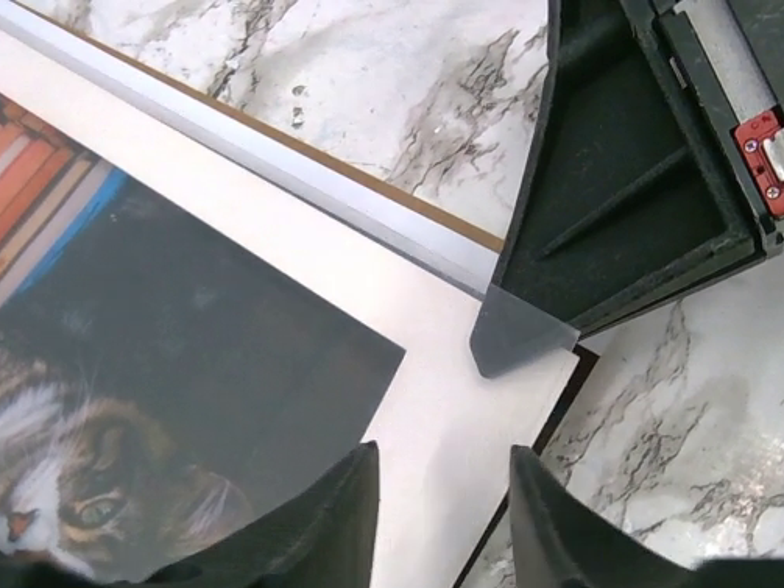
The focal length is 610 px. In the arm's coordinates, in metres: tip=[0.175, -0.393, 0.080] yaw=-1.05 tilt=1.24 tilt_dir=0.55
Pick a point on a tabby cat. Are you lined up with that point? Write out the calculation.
Tabby cat: pixel (80, 484)
Going straight down, the gripper lands at: (464, 501)
Offset right in the picture ≈ -0.141 m
Offset up in the picture ≈ 0.007 m
Picture right, in the arm's axes = (cos(yaw), sin(yaw)) = (cos(-1.05), sin(-1.05)) = (0.498, -0.867)
Picture up, in the arm's axes = (-sin(yaw), cos(yaw)) = (0.867, 0.498)
Move = offset right × picture right + offset up × picture up = -0.141 × (0.498, -0.867) + 0.007 × (0.867, 0.498) = (-0.064, 0.126) m
Target = tip + move = (0.175, -0.393) + (-0.064, 0.126) = (0.111, -0.267) m
Distance to move = √((-0.064)² + 0.126²) = 0.141 m
Lined up (within 0.02 m)? 0.141 ≥ 0.02, so no
